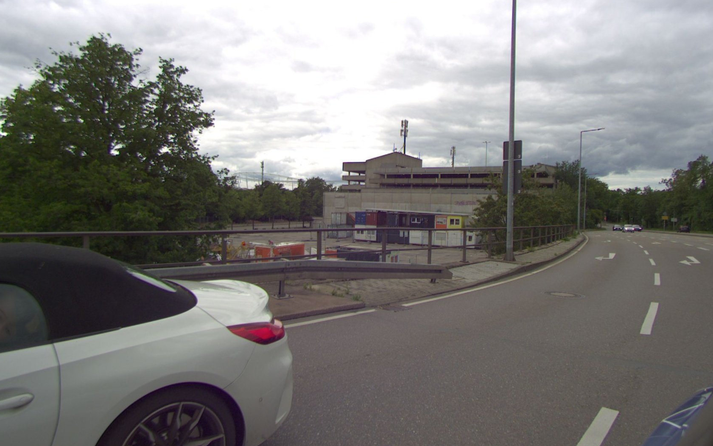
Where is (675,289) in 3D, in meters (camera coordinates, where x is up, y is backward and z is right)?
(-1.41, -9.64, 7.00)

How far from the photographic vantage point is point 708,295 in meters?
8.92

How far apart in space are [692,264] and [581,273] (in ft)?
20.2

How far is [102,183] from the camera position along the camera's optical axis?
13771mm

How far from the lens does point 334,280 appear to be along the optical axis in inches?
337

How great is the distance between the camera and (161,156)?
60.5 ft

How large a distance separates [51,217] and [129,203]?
112 inches

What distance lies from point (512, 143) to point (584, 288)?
5.77 meters

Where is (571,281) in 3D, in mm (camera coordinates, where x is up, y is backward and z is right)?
(-1394, -10725, 5316)

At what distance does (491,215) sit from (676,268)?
18112 millimetres

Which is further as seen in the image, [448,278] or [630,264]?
[630,264]

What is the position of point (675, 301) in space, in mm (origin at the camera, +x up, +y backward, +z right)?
(-1392, -8076, 5869)

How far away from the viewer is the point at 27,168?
43.4ft

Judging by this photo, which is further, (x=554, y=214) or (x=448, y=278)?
(x=554, y=214)

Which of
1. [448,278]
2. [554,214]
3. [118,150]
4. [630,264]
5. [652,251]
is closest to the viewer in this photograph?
[448,278]

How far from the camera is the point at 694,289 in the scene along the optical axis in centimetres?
978

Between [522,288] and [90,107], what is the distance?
15.5m

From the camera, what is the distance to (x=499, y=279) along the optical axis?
426 inches

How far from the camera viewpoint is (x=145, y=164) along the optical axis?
18006 mm

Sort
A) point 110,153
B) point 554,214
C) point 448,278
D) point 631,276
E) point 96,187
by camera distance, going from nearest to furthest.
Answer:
point 448,278, point 631,276, point 96,187, point 110,153, point 554,214

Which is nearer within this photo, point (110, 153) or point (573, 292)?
point (573, 292)

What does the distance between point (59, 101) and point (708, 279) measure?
20.2 meters

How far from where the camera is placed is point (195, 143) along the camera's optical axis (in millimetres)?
17571
